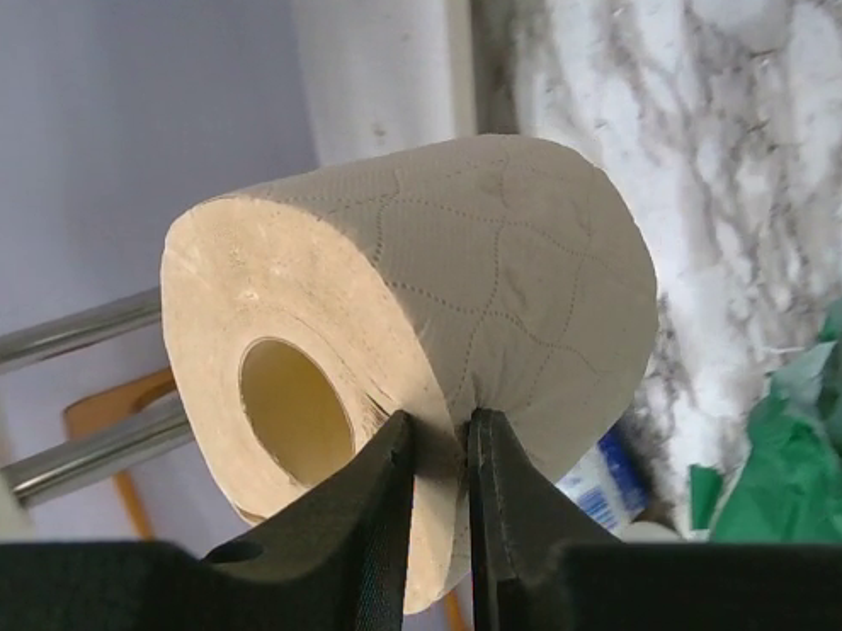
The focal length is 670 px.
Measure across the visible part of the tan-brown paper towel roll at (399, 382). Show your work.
Real size ~ 13.5 cm
Endpoints: (196, 433), (656, 318)
Size in pixels = sqrt((656 - 196)**2 + (433 - 318)**2) = 474 px
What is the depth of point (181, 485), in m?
0.601
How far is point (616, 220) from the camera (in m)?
0.181
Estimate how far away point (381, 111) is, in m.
0.438
